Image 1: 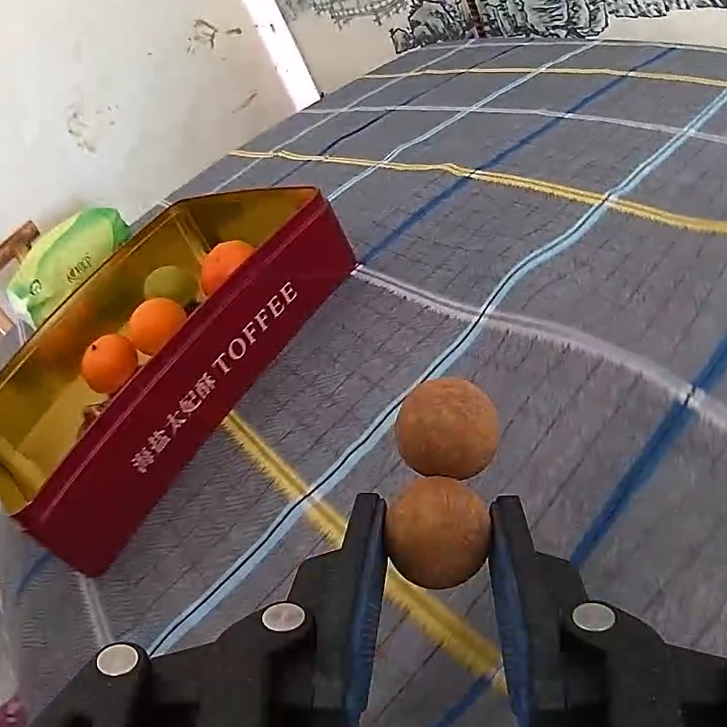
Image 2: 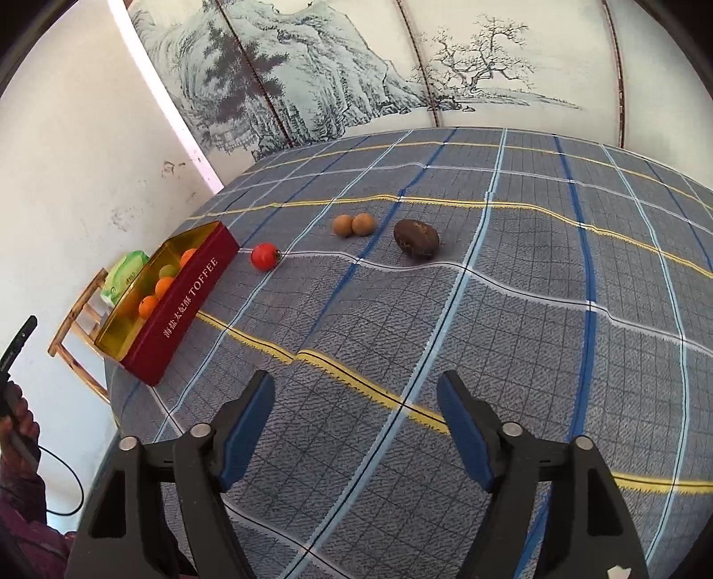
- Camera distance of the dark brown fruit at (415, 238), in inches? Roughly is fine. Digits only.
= 9
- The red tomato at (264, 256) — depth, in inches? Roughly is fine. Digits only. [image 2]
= 11
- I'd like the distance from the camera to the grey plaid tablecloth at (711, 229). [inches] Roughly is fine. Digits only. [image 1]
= 10
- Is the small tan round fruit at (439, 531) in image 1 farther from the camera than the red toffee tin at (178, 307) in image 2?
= No
